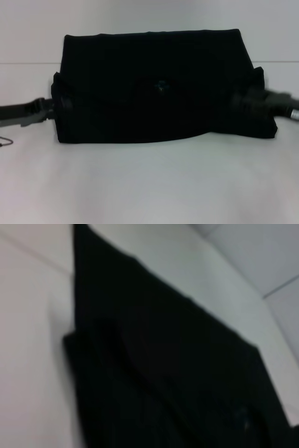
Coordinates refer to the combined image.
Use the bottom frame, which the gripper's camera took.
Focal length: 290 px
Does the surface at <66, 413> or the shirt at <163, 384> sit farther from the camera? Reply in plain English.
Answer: Between the surface at <66, 413> and the shirt at <163, 384>, the one lying at greater depth is the shirt at <163, 384>.
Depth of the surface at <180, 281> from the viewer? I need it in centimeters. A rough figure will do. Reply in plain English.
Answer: In this image, the depth of the surface at <180, 281> is roughly 54 cm.
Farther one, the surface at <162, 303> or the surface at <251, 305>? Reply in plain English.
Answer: Of the surface at <162, 303> and the surface at <251, 305>, the more remote from the camera is the surface at <251, 305>.
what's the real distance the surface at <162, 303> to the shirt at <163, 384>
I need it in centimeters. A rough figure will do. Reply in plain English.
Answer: The actual distance between the surface at <162, 303> and the shirt at <163, 384> is close to 15 cm.
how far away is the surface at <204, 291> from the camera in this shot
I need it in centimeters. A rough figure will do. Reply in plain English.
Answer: The surface at <204, 291> has a depth from the camera of 61 cm.
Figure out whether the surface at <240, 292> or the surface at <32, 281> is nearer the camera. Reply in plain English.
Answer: The nearer to the camera, of the surface at <32, 281> and the surface at <240, 292>, is the surface at <32, 281>.
